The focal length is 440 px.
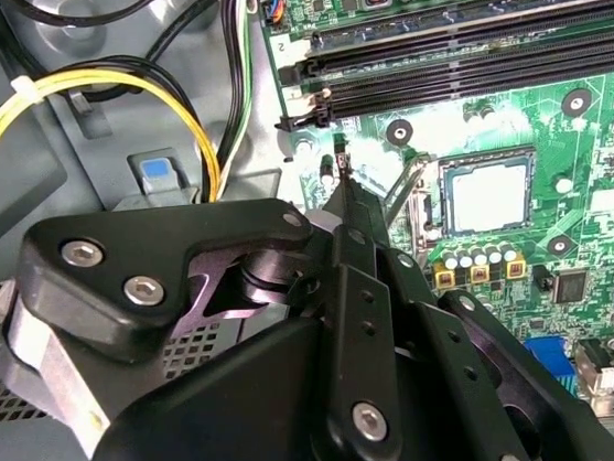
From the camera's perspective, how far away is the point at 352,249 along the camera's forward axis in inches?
4.69

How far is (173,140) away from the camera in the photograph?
21.5 cm

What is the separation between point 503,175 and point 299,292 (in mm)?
132

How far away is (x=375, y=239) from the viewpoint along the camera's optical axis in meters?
0.137

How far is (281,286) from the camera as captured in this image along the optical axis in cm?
11.7

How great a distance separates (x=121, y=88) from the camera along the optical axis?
20.0cm

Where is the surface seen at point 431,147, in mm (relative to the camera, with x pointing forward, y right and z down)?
(197, 57, -38)

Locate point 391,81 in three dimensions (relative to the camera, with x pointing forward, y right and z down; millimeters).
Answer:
(179, 35, -61)

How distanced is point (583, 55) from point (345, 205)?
114mm

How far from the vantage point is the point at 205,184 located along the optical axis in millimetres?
196

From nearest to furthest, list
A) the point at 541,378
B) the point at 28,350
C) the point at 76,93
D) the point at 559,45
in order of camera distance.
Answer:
1. the point at 28,350
2. the point at 541,378
3. the point at 559,45
4. the point at 76,93

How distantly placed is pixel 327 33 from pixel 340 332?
0.126 m

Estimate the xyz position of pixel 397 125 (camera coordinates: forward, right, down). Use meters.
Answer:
(0.193, 0.040, -0.047)

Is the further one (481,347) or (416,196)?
(416,196)

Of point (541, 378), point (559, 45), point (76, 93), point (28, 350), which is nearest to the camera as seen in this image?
point (28, 350)

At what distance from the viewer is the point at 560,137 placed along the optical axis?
19.0 centimetres

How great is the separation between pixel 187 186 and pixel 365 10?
121 mm

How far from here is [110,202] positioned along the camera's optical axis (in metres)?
0.234

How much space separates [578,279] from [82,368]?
0.798 feet

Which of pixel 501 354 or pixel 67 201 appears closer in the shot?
pixel 501 354

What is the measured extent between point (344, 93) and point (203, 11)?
6.7 cm

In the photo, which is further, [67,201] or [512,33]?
[67,201]

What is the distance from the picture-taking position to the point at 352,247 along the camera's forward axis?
12.0cm
